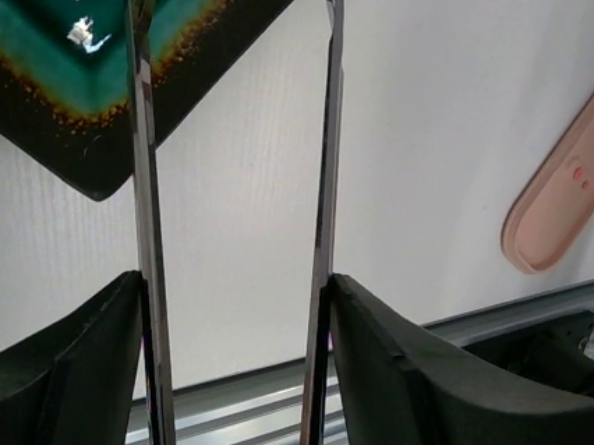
**Question:** the depth at point 181,289? Reply in plain English.
**Answer:** Roughly 320 mm from the viewpoint.

**Question:** What distance is point 92,271 from the camera at? Reply in plain English.
**Answer:** It's about 284 mm away.

**Question:** What's the distance between point 367,444 and point 89,127? Reply in plain English.
**Answer:** roughly 187 mm

